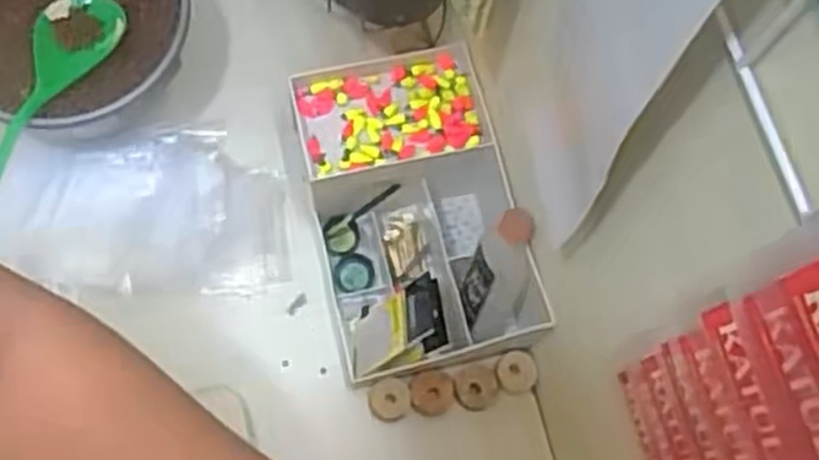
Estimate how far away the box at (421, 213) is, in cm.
70.7
